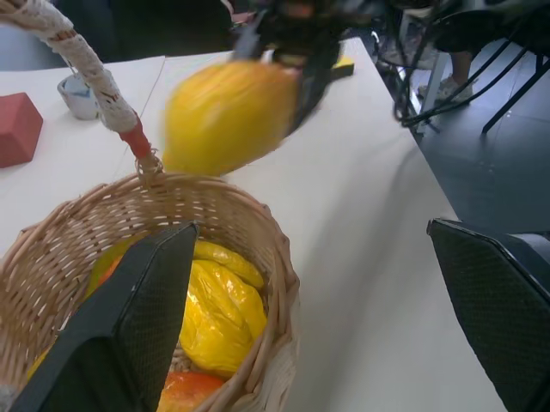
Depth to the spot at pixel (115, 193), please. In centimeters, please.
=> approx. 28.1 cm
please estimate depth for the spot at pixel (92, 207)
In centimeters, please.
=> approx. 27.9 cm
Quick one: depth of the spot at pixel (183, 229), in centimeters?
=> approx. 9.4 cm
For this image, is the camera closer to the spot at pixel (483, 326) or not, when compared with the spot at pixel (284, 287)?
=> yes
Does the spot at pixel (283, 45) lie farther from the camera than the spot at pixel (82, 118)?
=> no
